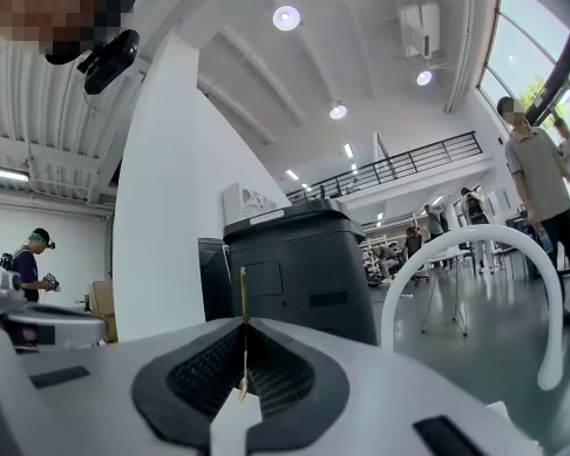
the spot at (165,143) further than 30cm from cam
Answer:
Yes
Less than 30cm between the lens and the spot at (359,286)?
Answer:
No
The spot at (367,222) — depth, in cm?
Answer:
625.2cm
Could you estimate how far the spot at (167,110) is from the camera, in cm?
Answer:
55.5cm
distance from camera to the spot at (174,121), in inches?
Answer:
22.9in
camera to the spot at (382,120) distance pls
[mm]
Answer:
5022mm
